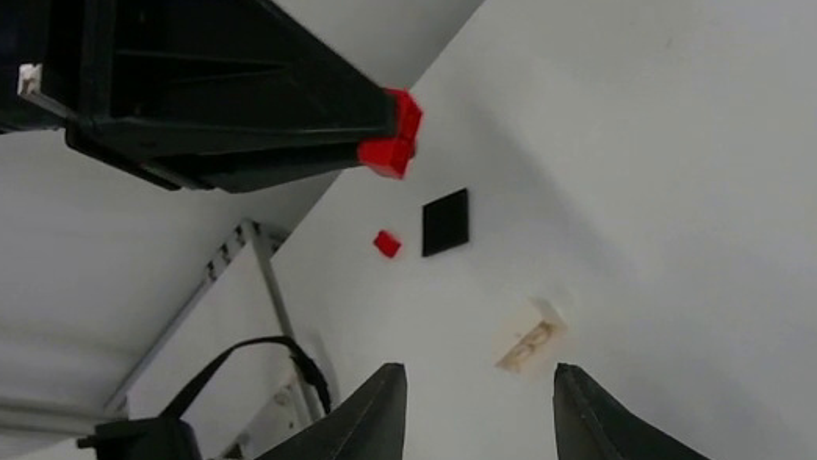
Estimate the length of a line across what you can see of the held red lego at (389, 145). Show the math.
Actual size: about 2.5 cm
Endpoints: (376, 170), (414, 100)
Size in the image = sqrt((414 - 376)^2 + (170 - 100)^2) = 80 px
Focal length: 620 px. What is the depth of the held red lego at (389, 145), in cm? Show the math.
Depth = focal length * actual size / size in the image = 620 * 2.5 / 80 = 19.4 cm
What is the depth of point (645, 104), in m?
0.419
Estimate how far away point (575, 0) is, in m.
0.488
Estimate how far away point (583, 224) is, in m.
0.423
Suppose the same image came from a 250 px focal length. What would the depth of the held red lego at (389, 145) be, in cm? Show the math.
Depth = focal length * actual size / size in the image = 250 * 2.5 / 80 = 7.8 cm
